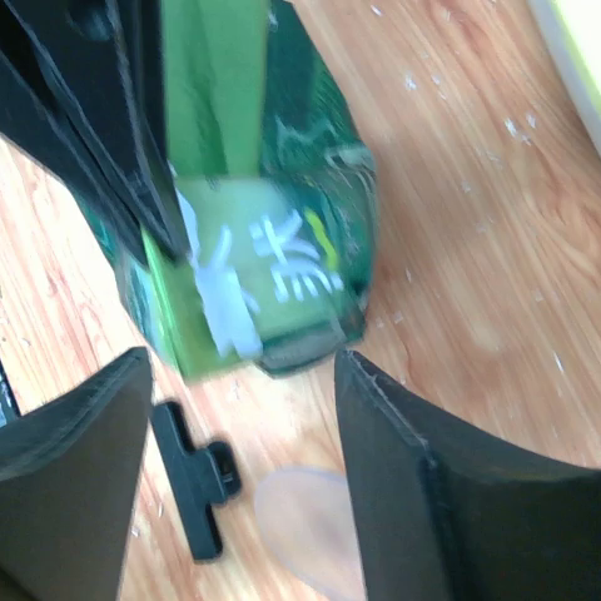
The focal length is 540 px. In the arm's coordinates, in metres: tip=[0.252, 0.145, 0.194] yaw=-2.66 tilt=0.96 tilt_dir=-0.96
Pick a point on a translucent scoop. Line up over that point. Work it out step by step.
Translucent scoop: at (303, 512)
Going straight down, the gripper lands at: (228, 361)
Gap right in the picture ≈ 0.005 m
Gap up in the picture ≈ -0.100 m
Picture right, in the arm's axes = (cos(yaw), sin(yaw)) = (cos(-2.66), sin(-2.66)) = (-0.886, -0.463)
Picture up, in the arm's axes = (-sin(yaw), cos(yaw)) = (0.463, -0.886)
Move = gap right · picture right + gap up · picture up = 0.005 · (-0.886, -0.463) + (-0.100) · (0.463, -0.886) = (-0.051, 0.086) m
Goal = tip + move = (0.252, 0.145) + (-0.051, 0.086) = (0.201, 0.231) m
Length of the move = √((-0.051)² + 0.086²) = 0.100 m
Already lined up (within 0.02 m)? 0.100 ≥ 0.02, so no
